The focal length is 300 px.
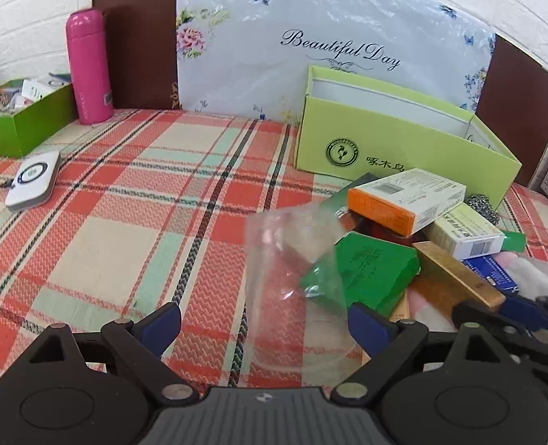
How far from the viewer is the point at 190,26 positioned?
1.154 feet

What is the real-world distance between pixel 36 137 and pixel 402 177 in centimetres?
49.2

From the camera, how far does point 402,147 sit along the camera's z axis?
288 mm

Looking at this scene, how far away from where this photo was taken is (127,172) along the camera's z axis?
29.5cm

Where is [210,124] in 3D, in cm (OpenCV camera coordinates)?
(-9.0, -14.2, 40.1)

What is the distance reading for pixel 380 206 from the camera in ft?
0.719

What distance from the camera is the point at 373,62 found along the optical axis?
36.9 cm

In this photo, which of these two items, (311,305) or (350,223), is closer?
(311,305)

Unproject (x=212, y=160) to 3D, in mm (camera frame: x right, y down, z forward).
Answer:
(-69, -72, 326)

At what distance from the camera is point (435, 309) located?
0.587ft

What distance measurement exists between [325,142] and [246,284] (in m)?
0.172

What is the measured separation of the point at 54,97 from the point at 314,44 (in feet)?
1.325

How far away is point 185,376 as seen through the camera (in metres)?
0.156

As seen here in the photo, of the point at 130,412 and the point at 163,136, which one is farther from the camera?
the point at 163,136

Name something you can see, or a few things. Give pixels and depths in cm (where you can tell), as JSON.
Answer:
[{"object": "clear plastic wrapper", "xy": [288, 251]}, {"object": "pink flask", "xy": [89, 65], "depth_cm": 34.1}, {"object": "checked cloth", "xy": [109, 211], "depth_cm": 24.8}]

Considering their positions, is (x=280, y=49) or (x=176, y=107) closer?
(x=280, y=49)

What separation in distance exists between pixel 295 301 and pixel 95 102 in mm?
431

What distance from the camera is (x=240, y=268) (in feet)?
0.738
